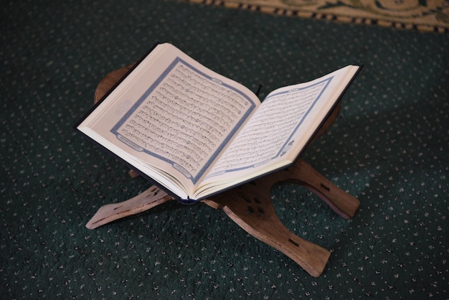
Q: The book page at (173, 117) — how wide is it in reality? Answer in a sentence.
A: Edge to edge, the book page at (173, 117) spans 157 millimeters.
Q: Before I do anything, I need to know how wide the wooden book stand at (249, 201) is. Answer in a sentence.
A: The width of the wooden book stand at (249, 201) is 169 millimeters.
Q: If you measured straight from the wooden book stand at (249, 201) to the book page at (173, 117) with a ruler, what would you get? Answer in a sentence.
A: The vector from the wooden book stand at (249, 201) to the book page at (173, 117) has a length of 124 millimeters.
